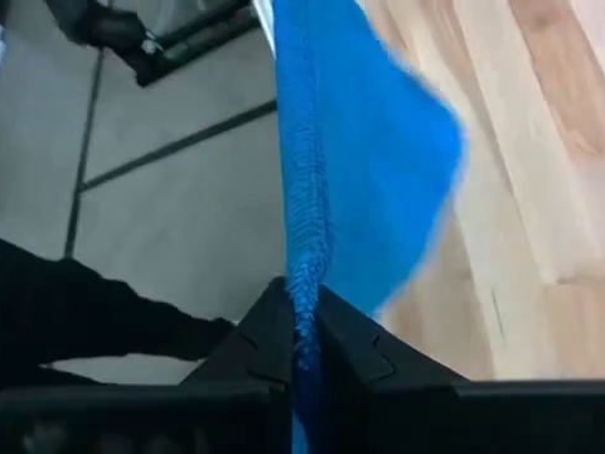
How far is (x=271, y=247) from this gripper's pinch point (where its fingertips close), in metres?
1.269

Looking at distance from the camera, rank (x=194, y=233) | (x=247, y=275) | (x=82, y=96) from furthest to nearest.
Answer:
1. (x=82, y=96)
2. (x=194, y=233)
3. (x=247, y=275)

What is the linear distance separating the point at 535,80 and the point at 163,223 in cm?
150.4

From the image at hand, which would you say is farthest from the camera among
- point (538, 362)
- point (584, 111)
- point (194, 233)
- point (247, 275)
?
point (194, 233)

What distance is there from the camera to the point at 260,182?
1498mm

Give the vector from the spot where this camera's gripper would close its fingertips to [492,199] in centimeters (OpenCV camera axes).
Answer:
(15.8, -4.1, 25.1)

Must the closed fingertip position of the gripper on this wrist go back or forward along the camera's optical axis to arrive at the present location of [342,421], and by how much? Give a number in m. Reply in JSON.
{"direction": "back", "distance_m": 0.037}

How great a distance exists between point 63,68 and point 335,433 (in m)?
3.204

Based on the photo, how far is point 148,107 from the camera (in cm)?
198.7

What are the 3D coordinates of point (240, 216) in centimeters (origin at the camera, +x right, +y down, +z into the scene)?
(-23.0, -3.9, 148.2)

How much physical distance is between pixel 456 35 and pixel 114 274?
64.53 inches

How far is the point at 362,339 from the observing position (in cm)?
7.3

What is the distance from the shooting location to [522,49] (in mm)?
395

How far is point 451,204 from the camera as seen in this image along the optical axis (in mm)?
374

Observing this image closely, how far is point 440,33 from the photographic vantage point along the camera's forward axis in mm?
441

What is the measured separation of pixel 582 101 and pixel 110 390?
0.422 meters

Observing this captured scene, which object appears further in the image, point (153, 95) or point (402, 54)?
point (153, 95)

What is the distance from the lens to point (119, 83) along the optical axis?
2.208 metres

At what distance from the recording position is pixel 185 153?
1.748 meters

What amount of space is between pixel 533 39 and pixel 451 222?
18.9cm

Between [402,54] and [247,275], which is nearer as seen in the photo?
[402,54]

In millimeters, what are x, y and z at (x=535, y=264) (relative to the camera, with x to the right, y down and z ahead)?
(177, 29, 330)

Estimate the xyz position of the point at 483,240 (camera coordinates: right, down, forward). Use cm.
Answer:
(14.8, 1.1, 35.2)

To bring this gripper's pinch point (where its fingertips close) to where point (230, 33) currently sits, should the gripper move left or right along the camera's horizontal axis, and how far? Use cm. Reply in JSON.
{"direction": "left", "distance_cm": 10.6}

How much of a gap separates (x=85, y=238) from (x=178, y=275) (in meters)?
0.683

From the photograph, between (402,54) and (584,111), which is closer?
(584,111)

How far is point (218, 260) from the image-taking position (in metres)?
1.457
